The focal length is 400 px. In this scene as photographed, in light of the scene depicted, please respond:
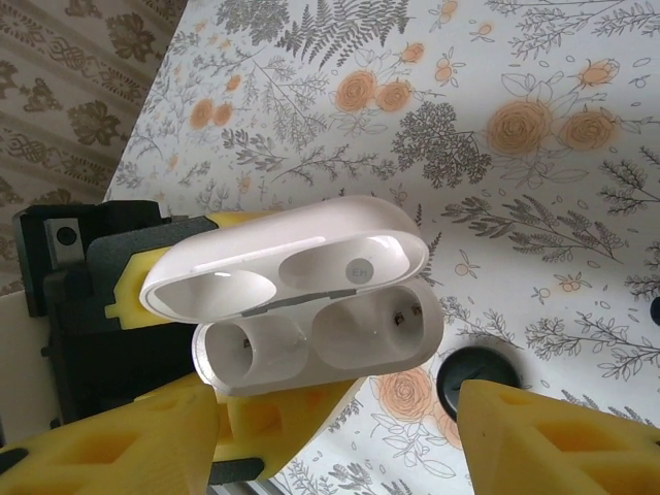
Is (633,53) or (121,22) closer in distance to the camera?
(633,53)

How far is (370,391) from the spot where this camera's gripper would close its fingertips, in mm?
205

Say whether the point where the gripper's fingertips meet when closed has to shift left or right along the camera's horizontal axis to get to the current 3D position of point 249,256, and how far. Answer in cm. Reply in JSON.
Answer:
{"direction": "left", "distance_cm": 1.7}

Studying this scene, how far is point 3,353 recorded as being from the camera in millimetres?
112

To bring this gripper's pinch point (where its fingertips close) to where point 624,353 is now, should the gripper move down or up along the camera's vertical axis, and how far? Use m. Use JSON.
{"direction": "down", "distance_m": 0.021}

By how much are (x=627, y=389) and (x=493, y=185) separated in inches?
5.54

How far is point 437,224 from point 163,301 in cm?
23.3

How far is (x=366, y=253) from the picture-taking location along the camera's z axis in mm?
79

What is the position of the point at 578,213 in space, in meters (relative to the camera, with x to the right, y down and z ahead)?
(0.148, -0.020, 0.241)

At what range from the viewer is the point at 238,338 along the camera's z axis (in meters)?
0.098

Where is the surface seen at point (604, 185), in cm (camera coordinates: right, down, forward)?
(16.2, -3.7, 23.7)

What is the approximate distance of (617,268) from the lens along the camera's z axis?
224 millimetres

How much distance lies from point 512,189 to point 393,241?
22.3 cm

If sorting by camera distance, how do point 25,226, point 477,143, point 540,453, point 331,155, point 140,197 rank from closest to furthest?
point 540,453, point 25,226, point 477,143, point 331,155, point 140,197

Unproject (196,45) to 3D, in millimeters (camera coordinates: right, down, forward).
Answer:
(-179, -264, 525)

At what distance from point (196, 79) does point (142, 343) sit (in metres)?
0.466

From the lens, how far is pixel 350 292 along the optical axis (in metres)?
0.086

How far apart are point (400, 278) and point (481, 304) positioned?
19.8 centimetres

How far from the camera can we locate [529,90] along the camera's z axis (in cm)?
27.4

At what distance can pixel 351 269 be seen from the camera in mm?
82

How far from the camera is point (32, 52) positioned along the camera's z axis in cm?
52.0

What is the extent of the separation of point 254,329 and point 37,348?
78 millimetres

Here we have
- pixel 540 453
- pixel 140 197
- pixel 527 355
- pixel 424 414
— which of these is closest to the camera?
pixel 540 453

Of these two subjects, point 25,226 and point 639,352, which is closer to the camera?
point 25,226

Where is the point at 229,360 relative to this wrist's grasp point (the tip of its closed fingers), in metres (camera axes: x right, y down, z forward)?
(-0.026, -0.008, 0.003)

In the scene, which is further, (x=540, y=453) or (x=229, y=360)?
(x=229, y=360)

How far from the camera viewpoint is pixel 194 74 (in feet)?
1.678
